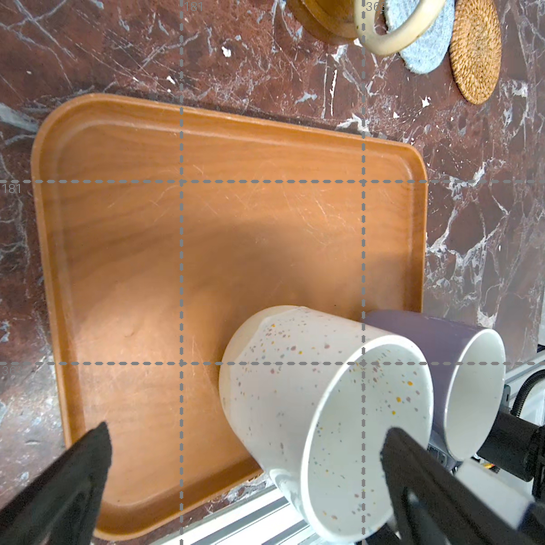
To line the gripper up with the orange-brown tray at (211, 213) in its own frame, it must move 0.033 m up.
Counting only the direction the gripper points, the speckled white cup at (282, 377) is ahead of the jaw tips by 0.050 m.
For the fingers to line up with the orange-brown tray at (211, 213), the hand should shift 0.019 m left.
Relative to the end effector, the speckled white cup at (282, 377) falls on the right.
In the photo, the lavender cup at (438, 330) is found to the right of the gripper.
